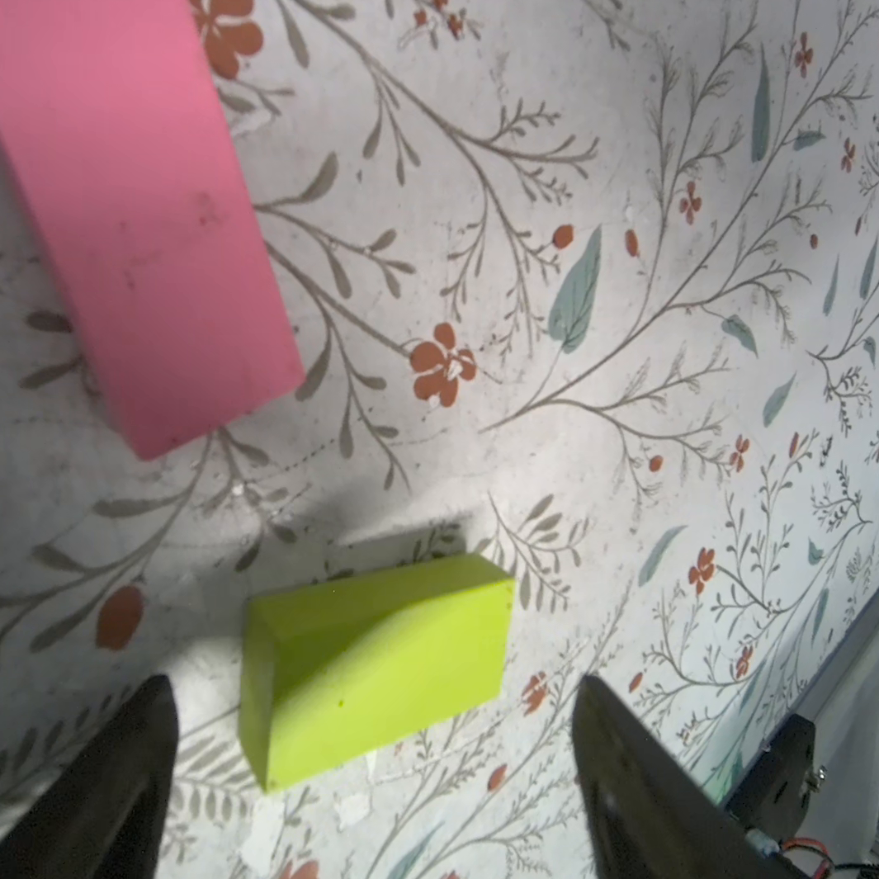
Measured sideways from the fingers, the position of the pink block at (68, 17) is 3.7cm left.
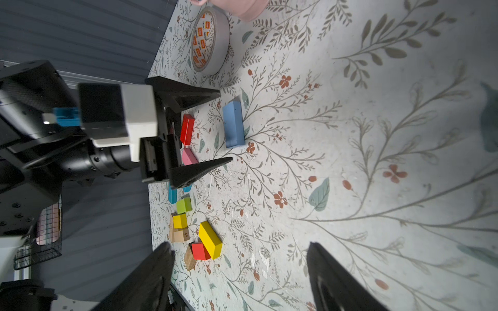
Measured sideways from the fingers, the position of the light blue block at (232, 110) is 1.5cm left.
